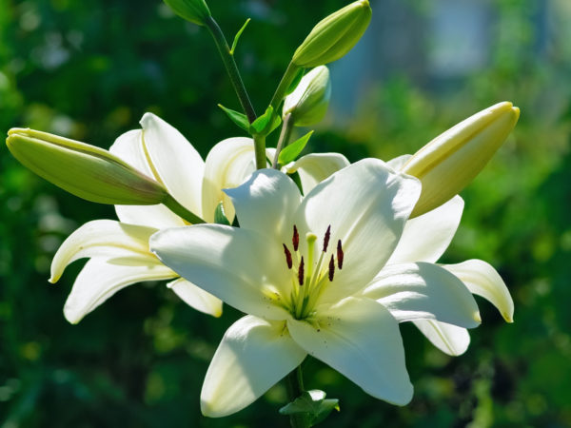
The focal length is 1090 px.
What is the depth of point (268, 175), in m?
0.606
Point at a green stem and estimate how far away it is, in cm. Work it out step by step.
Position in the image: (231, 68)
Edges: (208, 16), (253, 121)
Apparent span = sqrt((253 - 208)^2 + (121 - 16)^2) = 114 px
True span: about 6.8 cm
Depth = focal length * true span / apparent span = 1090 * 6.8 / 114 = 65.0 cm
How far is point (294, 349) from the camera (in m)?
0.593
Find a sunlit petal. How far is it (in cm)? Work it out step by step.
Position in the image: (247, 364)
Edges: (202, 412), (285, 322)
Apparent span = sqrt((285 - 202)^2 + (412 - 322)^2) = 122 px
True span: about 6.5 cm
Depth = focal length * true span / apparent span = 1090 * 6.5 / 122 = 58.1 cm
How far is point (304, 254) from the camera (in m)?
0.630
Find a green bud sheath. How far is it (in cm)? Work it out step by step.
Position in the image: (84, 168)
Edges: (6, 140), (164, 199)
Apparent span = sqrt((164 - 6)^2 + (199 - 140)^2) = 169 px
True span: about 9.6 cm
Depth = focal length * true span / apparent span = 1090 * 9.6 / 169 = 61.9 cm
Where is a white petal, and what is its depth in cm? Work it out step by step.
Position in the image: (361, 220)
Edges: (334, 300), (380, 161)
Apparent span = sqrt((380 - 334)^2 + (300 - 161)^2) = 146 px
True span: about 8.2 cm
Depth = focal length * true span / apparent span = 1090 * 8.2 / 146 = 61.2 cm
